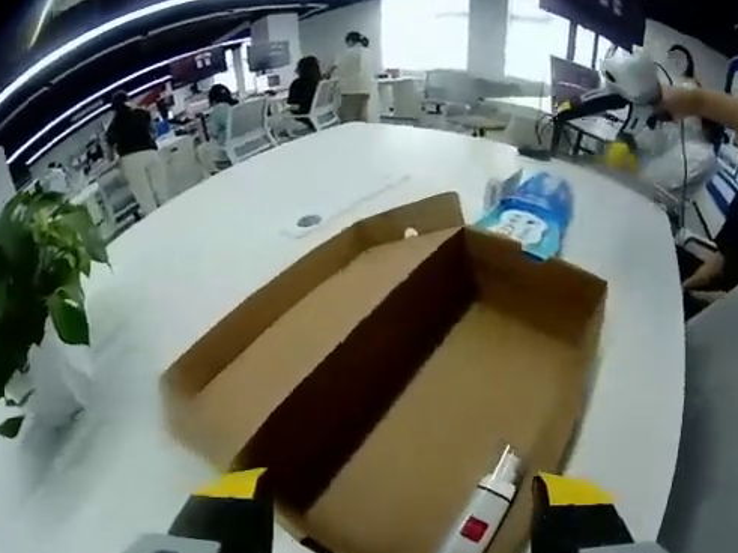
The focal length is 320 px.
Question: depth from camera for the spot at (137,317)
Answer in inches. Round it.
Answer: Looks like 16 in.

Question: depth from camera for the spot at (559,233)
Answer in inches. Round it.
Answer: Looks like 15 in.

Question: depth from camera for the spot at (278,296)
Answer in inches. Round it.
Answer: Looks like 13 in.

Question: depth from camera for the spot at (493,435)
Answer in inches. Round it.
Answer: Looks like 9 in.

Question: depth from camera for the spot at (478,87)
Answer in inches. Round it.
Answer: Looks like 144 in.

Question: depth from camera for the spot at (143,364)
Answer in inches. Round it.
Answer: Looks like 13 in.

